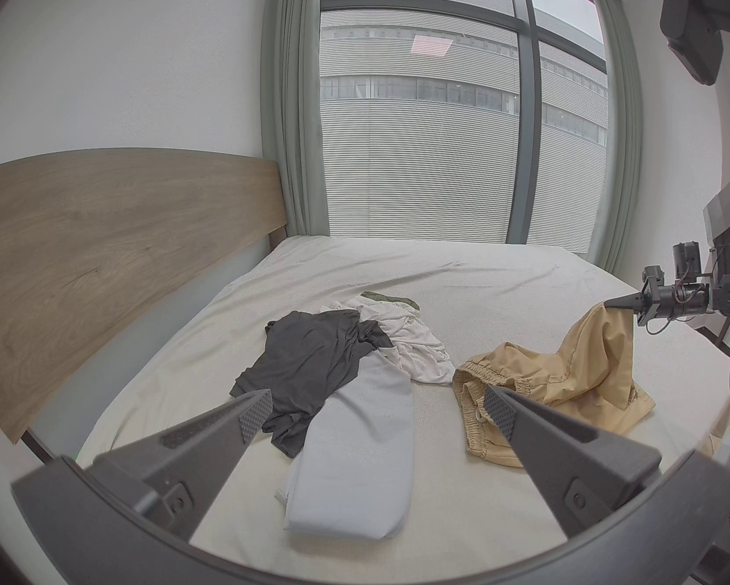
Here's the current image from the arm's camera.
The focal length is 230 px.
does the point at column 430, row 132 sit further than 97 centimeters away from the lens
(A) No
(B) Yes
(B)
What depth does the camera see the point at column 294, row 349 at?
(A) 81.3 centimeters
(B) 44.8 centimeters
(B)
I need to know which is nearer the camera, the point at column 280, row 234 or the point at column 205, row 164.
(A) the point at column 280, row 234
(B) the point at column 205, row 164
(B)
Calculate the distance from the point at column 280, row 234 to the point at column 294, row 349.
(A) 110.2 centimeters
(B) 1059.2 centimeters
(C) 234.3 centimeters
(D) 498.2 centimeters
(A)
How far away does the point at column 265, row 79 sit from the point where this was shot?
(A) 176.3 centimeters
(B) 94.2 centimeters
(C) 330.1 centimeters
(B)
Determine the distance from the point at column 282, row 458 to the point at column 396, row 256.
(A) 92.9 centimeters
(B) 54.0 centimeters
(A)
